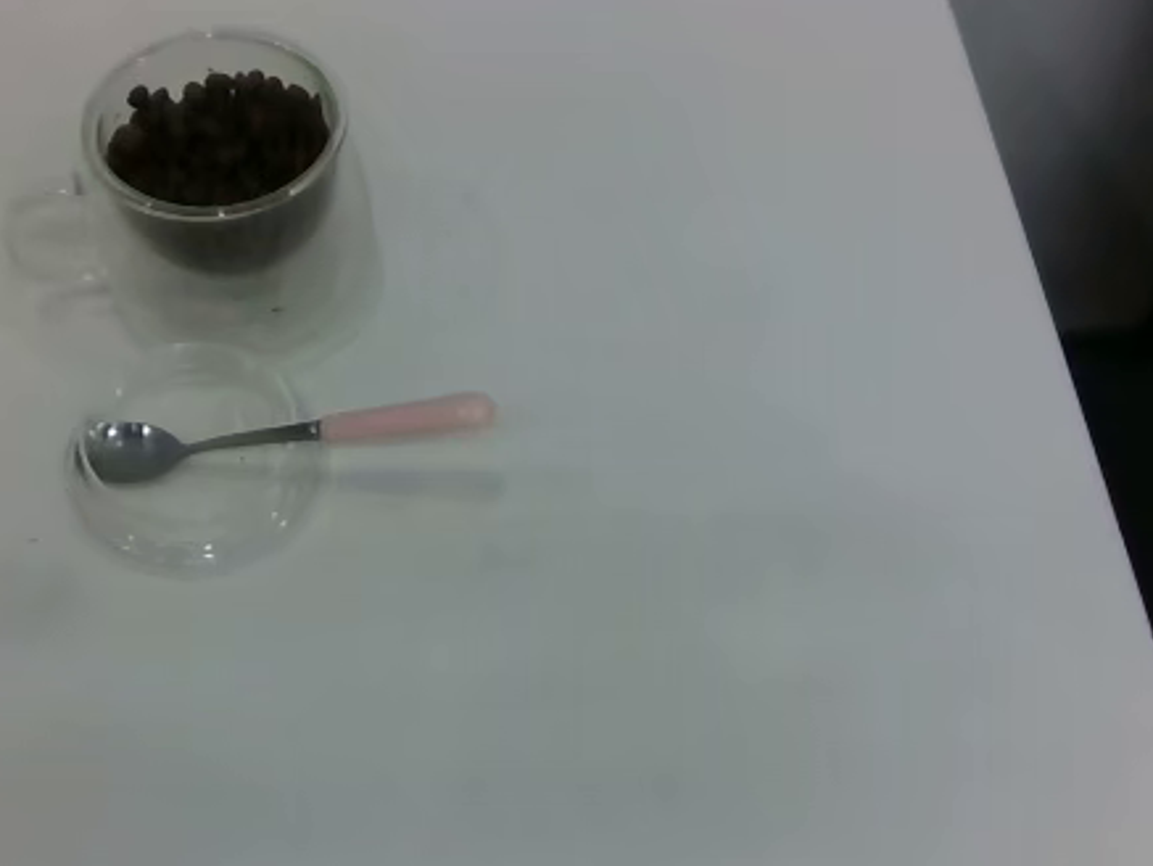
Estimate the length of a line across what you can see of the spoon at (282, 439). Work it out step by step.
Real size ~ 14.0 cm
Opposite edges: (86, 456), (488, 423)
Size in the image = sqrt((488 - 86)**2 + (456 - 423)**2) = 403 px
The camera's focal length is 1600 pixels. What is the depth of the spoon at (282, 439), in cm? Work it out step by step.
Depth = focal length * real size / size in the image = 1600 * 14.0 / 403 = 55.6 cm
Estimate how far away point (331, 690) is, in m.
0.515
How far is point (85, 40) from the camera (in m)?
0.659
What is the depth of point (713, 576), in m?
0.533
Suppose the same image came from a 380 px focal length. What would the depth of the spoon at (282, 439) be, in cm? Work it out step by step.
Depth = focal length * real size / size in the image = 380 * 14.0 / 403 = 13.2 cm
